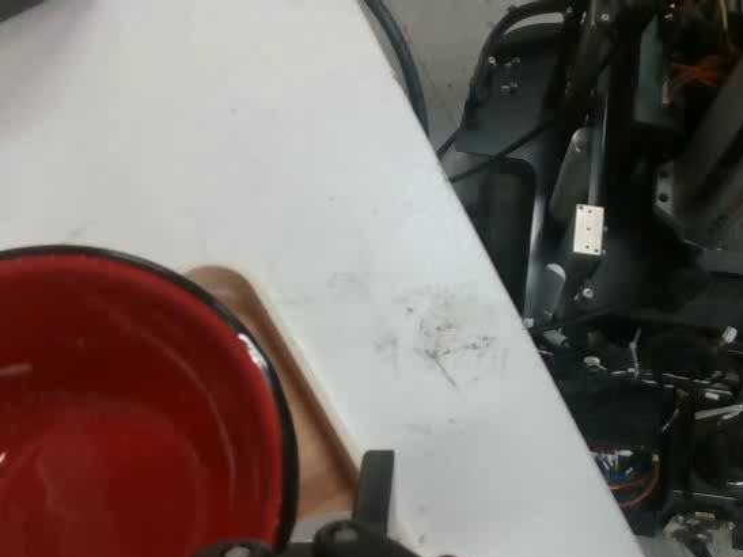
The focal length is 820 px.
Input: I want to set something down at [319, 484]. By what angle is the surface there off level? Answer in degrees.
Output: 2
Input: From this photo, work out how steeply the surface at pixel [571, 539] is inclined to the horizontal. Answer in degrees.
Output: 0
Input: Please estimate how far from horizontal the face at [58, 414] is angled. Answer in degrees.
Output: 27
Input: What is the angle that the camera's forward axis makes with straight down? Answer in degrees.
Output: 21
